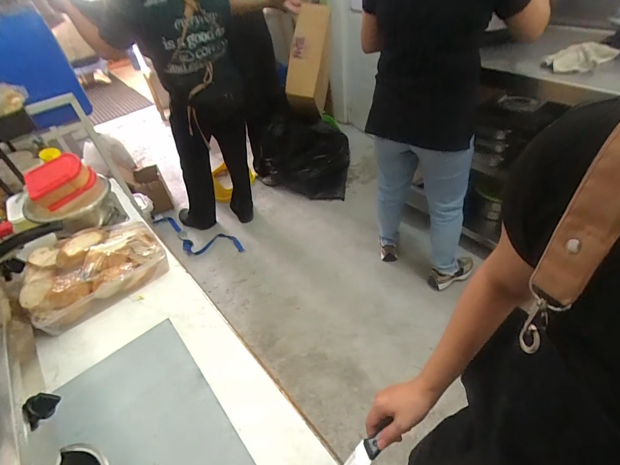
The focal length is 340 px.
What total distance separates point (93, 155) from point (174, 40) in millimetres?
974

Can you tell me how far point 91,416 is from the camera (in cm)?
57.8

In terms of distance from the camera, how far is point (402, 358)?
4.337 ft

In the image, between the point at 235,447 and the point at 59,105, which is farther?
the point at 59,105

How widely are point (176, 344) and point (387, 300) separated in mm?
1054

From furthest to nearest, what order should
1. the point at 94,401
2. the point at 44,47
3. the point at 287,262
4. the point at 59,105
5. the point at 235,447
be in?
the point at 287,262 > the point at 59,105 > the point at 44,47 > the point at 94,401 > the point at 235,447

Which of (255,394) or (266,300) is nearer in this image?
(255,394)

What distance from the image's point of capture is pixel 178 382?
0.611 metres

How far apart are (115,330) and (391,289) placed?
1.152 m

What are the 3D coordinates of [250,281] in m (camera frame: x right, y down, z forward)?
(-0.295, 0.241, 1.663)

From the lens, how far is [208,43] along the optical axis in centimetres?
130.2

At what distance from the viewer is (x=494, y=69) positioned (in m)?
1.187

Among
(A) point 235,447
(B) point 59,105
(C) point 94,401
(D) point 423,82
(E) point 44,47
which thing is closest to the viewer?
(A) point 235,447

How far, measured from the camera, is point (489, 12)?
912 mm

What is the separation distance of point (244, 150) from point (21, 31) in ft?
3.753

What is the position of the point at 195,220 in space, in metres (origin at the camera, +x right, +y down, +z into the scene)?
(-0.646, -0.069, 1.901)

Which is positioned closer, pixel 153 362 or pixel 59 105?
pixel 153 362

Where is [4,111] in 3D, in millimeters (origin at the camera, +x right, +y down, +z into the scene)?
(-842, -333, 932)

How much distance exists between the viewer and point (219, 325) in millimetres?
699

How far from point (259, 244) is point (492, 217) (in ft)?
3.882

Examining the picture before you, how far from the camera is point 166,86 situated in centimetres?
144.7

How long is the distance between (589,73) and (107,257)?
136.3 centimetres

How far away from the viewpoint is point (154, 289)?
77.9cm
